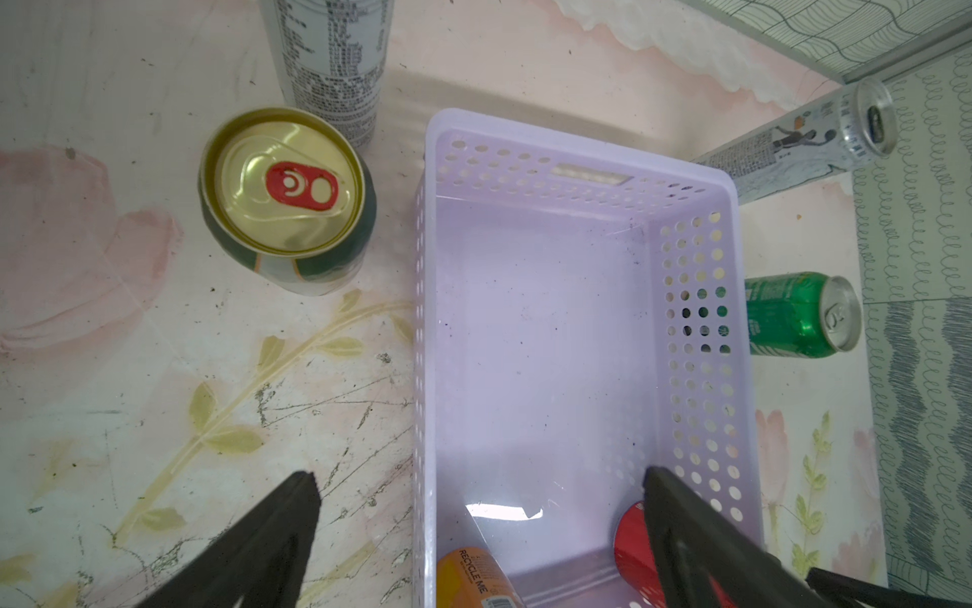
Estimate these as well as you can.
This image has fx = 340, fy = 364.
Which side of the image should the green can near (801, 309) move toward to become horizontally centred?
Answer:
Left.
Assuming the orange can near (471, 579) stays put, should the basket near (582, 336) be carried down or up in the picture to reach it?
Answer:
Down.
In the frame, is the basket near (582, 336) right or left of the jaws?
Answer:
Right.
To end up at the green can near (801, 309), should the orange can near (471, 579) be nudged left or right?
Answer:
Right.
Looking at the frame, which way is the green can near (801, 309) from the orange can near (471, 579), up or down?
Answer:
Up.
